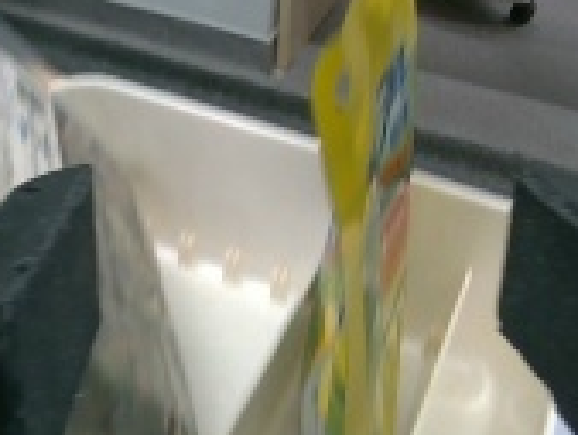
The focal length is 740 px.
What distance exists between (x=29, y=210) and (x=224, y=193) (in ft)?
0.814

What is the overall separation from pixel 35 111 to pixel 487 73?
1.489 metres

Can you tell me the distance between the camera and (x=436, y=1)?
1.842m

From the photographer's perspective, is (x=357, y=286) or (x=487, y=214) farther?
(x=487, y=214)

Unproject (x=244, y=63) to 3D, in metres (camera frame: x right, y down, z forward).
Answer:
(-0.100, -0.340, 1.616)

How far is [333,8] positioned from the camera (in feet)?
5.976

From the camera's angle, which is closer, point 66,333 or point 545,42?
point 66,333

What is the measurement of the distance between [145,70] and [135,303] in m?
1.391

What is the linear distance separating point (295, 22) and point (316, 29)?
179 millimetres

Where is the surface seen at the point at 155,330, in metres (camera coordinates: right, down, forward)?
(-0.049, 0.041, 0.271)

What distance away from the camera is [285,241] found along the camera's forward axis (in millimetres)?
340

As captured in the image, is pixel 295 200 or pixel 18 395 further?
pixel 295 200

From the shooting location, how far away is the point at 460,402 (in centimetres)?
32.5

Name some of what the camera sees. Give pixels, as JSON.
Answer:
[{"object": "yellow pouch", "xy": [367, 224]}]

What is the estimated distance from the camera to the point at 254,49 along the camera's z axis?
1584 mm

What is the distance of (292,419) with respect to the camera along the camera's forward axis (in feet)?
1.016

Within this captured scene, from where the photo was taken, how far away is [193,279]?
1.191 feet

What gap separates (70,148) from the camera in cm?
27.5
